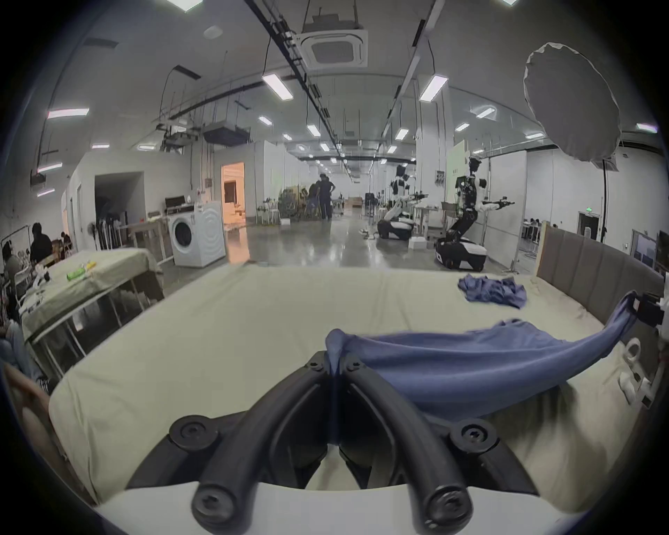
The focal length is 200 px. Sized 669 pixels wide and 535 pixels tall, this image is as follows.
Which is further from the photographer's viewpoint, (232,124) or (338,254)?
(232,124)

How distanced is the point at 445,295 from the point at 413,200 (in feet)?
12.17

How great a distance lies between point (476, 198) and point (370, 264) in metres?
1.70

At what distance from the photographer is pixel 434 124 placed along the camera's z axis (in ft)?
14.97

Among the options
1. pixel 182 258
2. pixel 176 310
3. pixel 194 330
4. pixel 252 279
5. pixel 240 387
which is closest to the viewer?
pixel 240 387

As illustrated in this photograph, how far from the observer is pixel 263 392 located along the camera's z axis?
11.96 inches

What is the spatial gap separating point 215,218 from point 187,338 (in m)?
2.51

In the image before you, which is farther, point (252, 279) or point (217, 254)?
point (217, 254)

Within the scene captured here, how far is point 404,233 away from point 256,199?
17.681 feet

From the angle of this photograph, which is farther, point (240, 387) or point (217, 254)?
point (217, 254)

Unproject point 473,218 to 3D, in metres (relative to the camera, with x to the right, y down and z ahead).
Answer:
(1.879, -0.669, 2.198)

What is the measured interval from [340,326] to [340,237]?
12.384ft

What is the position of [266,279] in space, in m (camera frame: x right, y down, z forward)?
(-0.292, 0.049, 0.813)

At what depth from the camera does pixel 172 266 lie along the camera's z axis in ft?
7.49

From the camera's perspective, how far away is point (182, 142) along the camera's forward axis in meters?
4.69

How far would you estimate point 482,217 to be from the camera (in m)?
2.92

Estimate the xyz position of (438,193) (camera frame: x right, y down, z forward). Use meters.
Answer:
(3.174, -2.294, 5.221)

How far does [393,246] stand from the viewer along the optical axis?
11.455 feet

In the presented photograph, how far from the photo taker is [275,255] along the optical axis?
2.96 m

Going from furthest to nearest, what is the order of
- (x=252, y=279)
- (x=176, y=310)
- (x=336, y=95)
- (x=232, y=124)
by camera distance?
1. (x=336, y=95)
2. (x=232, y=124)
3. (x=252, y=279)
4. (x=176, y=310)

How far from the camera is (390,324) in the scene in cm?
53.0

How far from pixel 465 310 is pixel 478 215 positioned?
3.54 meters

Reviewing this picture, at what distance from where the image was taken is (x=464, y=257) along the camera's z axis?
221.3cm
